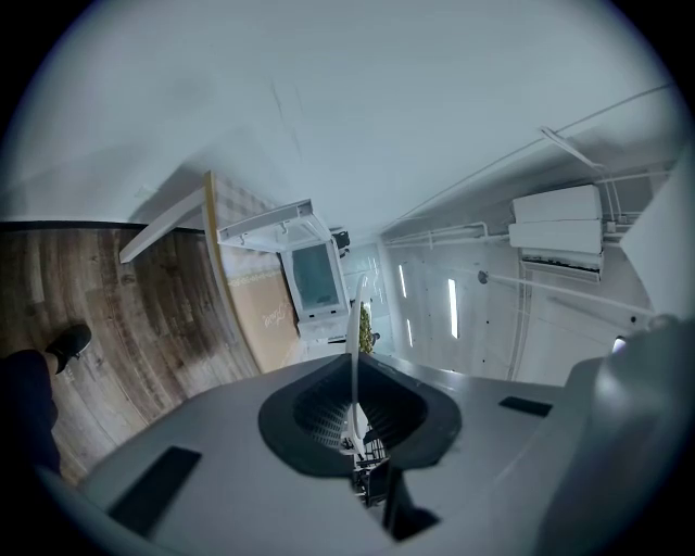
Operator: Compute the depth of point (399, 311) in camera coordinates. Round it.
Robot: Approximately 652 centimeters.
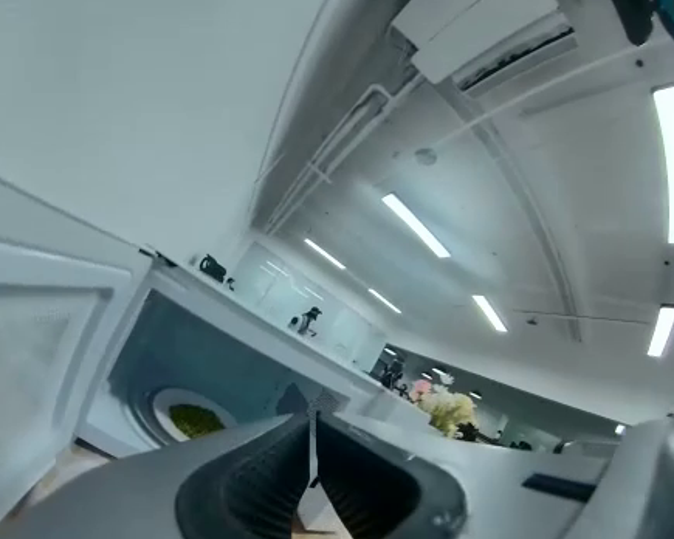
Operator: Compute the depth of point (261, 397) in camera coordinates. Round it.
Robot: Approximately 46 centimeters.
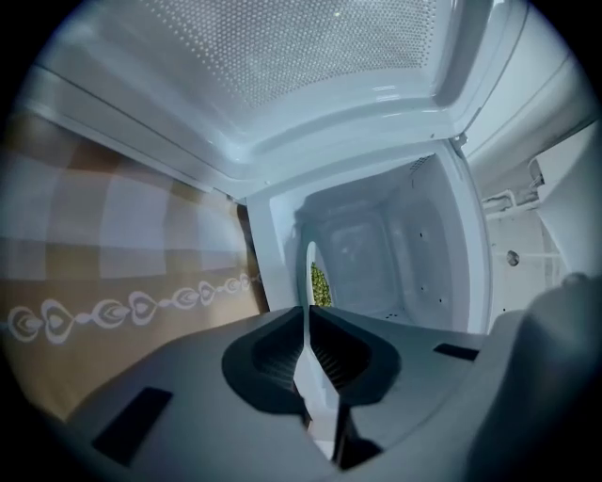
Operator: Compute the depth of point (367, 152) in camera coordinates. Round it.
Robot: Approximately 10 centimeters.
